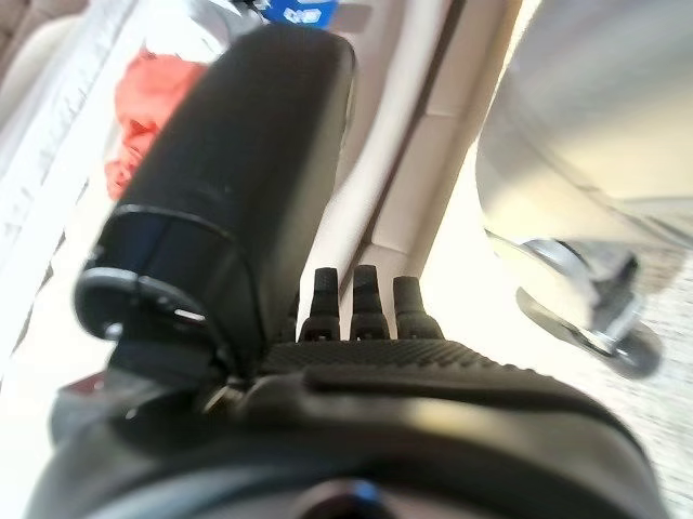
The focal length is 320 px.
Operator: Tell me how far it is between the surface at [114, 151] and the surface at [406, 162].
Robot: 52 cm
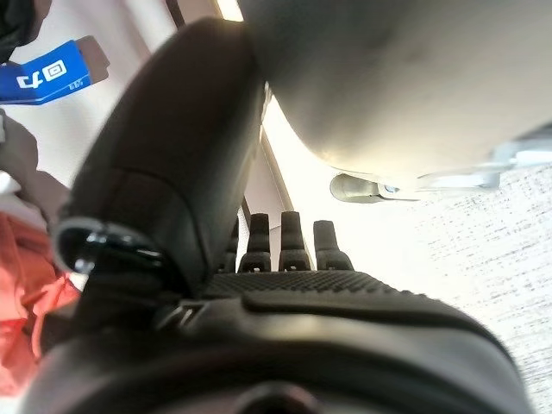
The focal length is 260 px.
Operator: Tell me how far it is between the surface at [151, 40] and the surface at [99, 114].
Robot: 16 cm
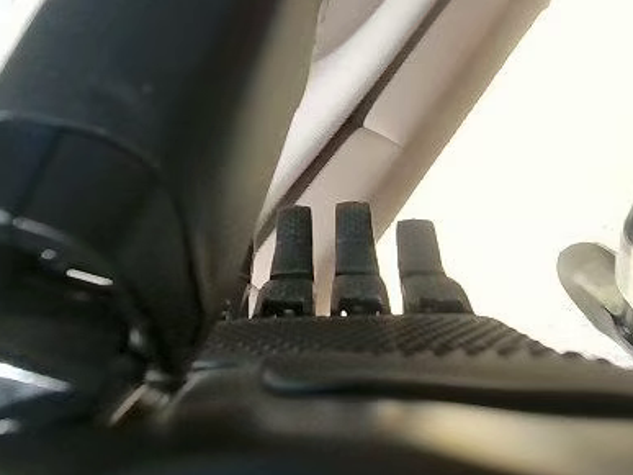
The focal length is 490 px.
Operator: Tell me how far it is between the surface at [511, 46] and the surface at [578, 7].
Robot: 30 cm
